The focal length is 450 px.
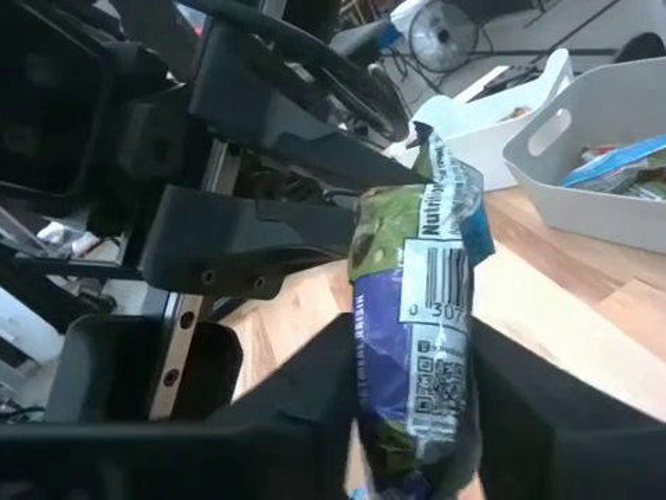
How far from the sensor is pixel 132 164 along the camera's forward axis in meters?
0.134

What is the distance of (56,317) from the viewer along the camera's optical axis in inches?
23.66

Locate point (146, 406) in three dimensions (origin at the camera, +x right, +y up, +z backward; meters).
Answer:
(-0.059, -0.050, -0.146)

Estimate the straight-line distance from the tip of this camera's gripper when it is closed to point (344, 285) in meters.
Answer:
0.435

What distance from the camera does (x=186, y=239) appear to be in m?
0.130

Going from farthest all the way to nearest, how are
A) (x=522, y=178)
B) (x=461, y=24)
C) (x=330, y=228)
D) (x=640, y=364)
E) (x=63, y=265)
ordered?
(x=461, y=24)
(x=63, y=265)
(x=522, y=178)
(x=640, y=364)
(x=330, y=228)

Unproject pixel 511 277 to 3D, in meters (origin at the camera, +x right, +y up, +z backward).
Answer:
(0.158, -0.024, -0.390)

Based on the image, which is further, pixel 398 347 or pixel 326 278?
pixel 326 278

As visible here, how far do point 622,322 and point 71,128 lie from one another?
1.074 feet

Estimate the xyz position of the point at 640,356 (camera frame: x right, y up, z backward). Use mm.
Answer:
(194, -67, -271)

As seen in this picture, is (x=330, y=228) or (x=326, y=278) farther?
(x=326, y=278)

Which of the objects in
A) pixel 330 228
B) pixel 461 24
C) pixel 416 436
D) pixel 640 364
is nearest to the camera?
pixel 416 436

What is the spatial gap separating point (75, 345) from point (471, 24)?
13.343ft

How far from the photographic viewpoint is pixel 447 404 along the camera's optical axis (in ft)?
0.261

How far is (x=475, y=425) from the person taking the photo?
8.2cm

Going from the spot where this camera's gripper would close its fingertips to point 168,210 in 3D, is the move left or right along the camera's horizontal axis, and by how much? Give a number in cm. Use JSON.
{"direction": "left", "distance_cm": 6.3}

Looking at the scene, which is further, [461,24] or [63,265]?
[461,24]

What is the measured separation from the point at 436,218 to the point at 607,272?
1.007 ft

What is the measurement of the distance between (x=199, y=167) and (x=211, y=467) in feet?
0.413

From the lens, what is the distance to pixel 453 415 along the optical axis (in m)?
0.079

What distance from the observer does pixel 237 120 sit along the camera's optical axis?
13.0cm

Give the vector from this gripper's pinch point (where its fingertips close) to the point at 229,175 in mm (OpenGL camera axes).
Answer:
(-51, 44, -46)

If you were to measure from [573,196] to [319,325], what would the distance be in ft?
0.966

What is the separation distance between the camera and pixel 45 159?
12.4 centimetres

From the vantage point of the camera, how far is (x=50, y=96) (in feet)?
0.395

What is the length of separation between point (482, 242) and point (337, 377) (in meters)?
0.049

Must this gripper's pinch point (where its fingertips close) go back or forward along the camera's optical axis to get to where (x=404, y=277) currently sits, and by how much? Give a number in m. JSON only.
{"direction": "back", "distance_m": 0.023}
